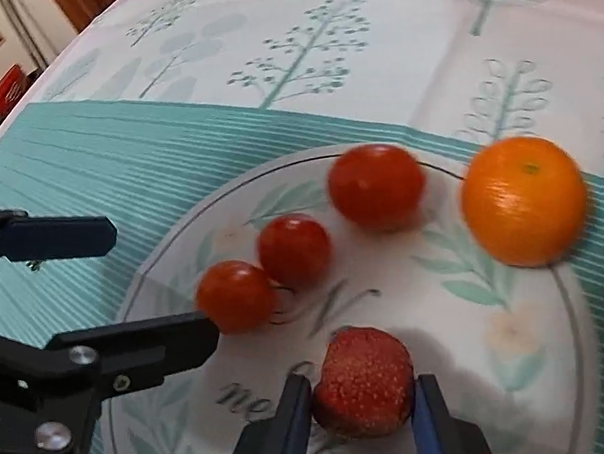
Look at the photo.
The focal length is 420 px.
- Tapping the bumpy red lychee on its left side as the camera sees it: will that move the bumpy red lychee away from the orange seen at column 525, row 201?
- no
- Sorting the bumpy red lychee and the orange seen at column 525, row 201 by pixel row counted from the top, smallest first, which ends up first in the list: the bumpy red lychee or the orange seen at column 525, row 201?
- the orange
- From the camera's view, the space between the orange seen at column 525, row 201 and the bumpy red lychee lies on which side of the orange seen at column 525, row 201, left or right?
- left
